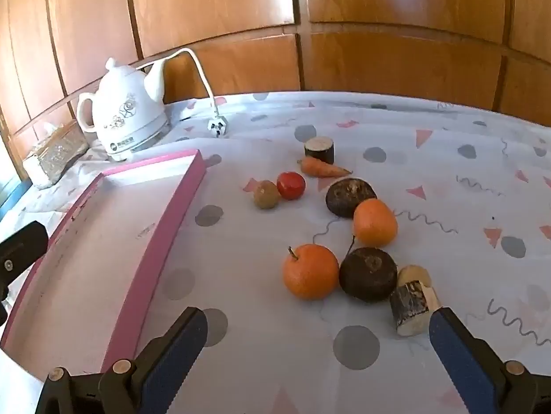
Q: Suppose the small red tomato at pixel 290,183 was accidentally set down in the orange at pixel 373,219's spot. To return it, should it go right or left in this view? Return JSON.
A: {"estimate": "left"}
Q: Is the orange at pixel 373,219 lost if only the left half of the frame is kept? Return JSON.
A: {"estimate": "yes"}
